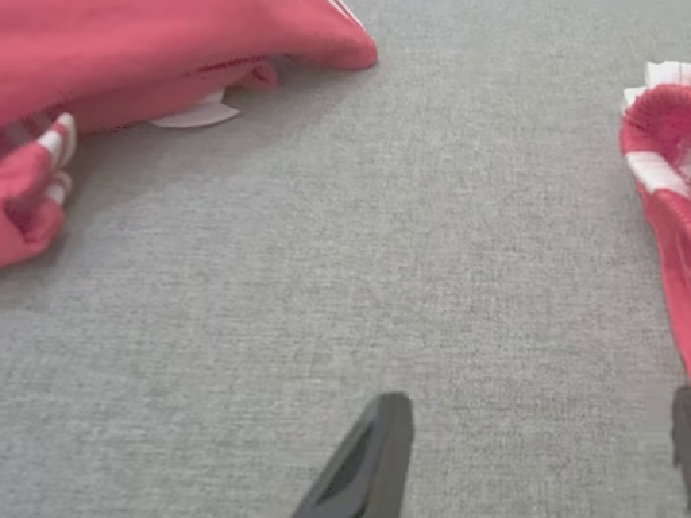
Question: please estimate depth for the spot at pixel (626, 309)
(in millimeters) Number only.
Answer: 168

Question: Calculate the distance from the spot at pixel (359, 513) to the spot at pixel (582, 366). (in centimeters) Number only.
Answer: 9.6

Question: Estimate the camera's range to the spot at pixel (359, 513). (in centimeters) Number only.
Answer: 8.0

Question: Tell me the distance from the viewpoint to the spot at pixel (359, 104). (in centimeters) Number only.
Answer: 25.6

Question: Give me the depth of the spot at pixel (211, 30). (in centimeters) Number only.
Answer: 23.2

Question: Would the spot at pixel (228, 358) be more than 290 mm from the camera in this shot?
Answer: No

